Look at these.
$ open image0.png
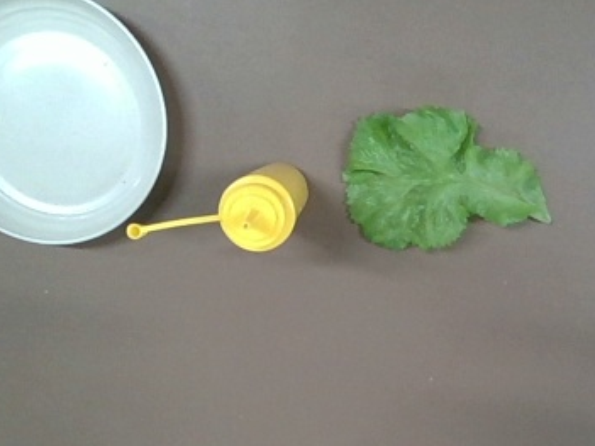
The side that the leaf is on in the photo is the right.
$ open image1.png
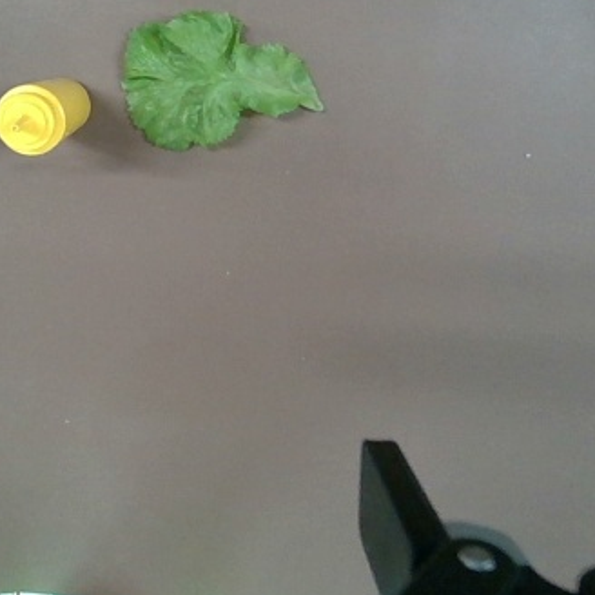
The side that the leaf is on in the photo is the left.
